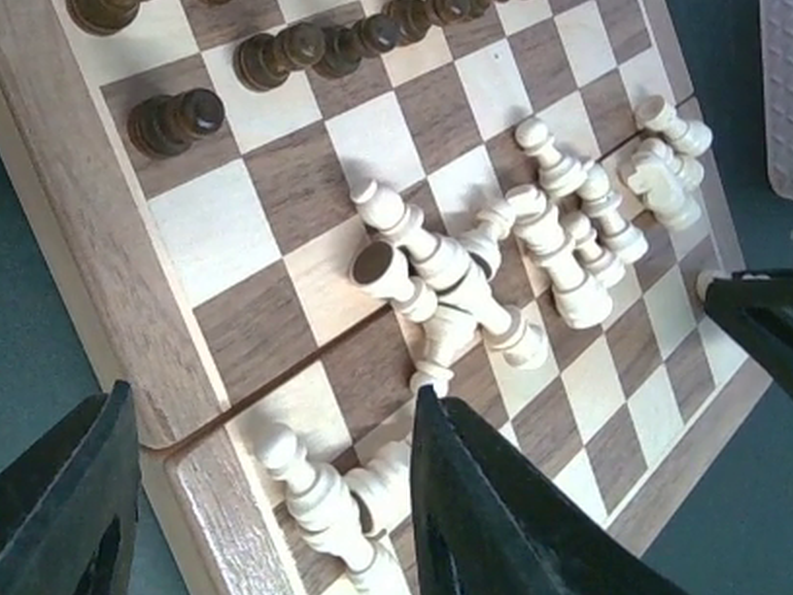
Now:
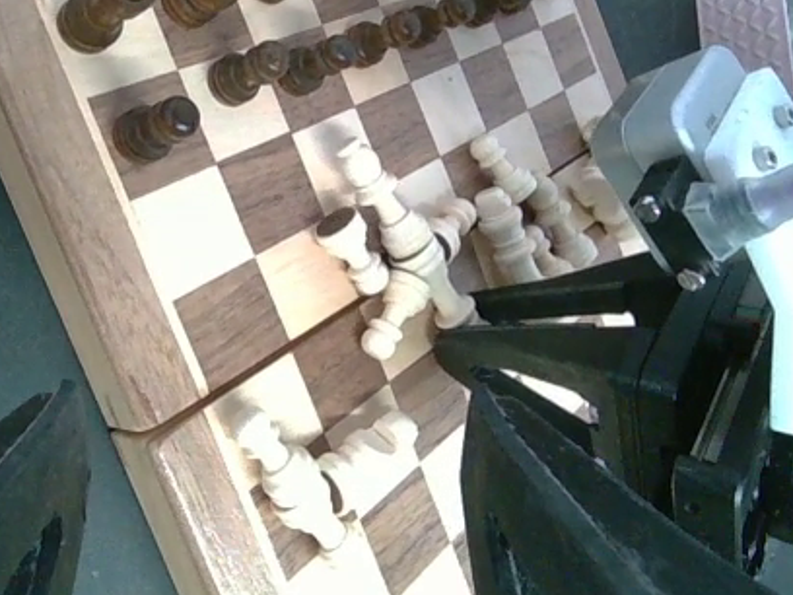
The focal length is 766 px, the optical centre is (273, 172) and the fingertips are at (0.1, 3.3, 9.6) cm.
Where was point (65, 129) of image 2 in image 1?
[75, 121]
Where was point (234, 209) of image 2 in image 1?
[260, 205]
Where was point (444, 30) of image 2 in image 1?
[492, 3]
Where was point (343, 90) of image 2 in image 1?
[380, 71]
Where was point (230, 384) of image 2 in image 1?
[253, 396]
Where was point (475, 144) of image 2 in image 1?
[521, 130]
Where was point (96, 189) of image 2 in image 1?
[109, 188]
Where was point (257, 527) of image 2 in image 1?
[281, 549]
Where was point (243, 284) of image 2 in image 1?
[270, 288]
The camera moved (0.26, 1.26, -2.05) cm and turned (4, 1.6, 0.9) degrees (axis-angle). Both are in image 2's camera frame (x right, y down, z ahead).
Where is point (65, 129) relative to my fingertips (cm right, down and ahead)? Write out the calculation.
Match in image 1: (75, 121)
Lens distortion: small
With the camera's turn undone = (75, 121) rotated by (-4, -1.6, -0.9) degrees = (52, 178)
Shift in y = 178 - 129 = 49 px
Pixels from centre = 178 - 172 = 6 px
Depth = (focal length * move down - pixels from centre * move ahead) / shift = (766 * 1.26 - 6 * (-2.05)) / 49 = (965.16 - (-12.3)) / 49 = 977.46 / 49 = 19.9 cm
Right of the camera = (x - centre x) * depth / focal length = (65 - 273) * 19.9 / 766 = -5.4 cm
Down from the camera = (y - centre y) * depth / focal length = (129 - 172) * 19.9 / 766 = -1.1 cm
From the fingertips = (right, down, depth) - fingertips = (-5.4, -1.1, 19.9) - (0.1, 3.3, 9.6) = (-5.5, -4.4, 10.3) cm
Between the fingers? no
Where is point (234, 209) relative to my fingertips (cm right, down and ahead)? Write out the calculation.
Match in image 1: (260, 205)
Lens distortion: small
With the camera's turn undone = (260, 205) rotated by (-4, -1.6, -0.9) degrees = (239, 259)
Shift in y = 259 - 209 = 50 px
Pixels from centre = 259 - 172 = 87 px
Depth = (focal length * move down - pixels from centre * move ahead) / shift = (766 * 1.26 - 87 * (-2.05)) / 50 = (965.16 - (-178.35)) / 50 = 1143.51 / 50 = 22.9 cm
Right of the camera = (x - centre x) * depth / focal length = (234 - 273) * 22.9 / 766 = -1.2 cm
Down from the camera = (y - centre y) * depth / focal length = (209 - 172) * 22.9 / 766 = 1.1 cm
From the fingertips = (right, down, depth) - fingertips = (-1.2, 1.1, 22.9) - (0.1, 3.3, 9.6) = (-1.3, -2.2, 13.3) cm
Between the fingers? no
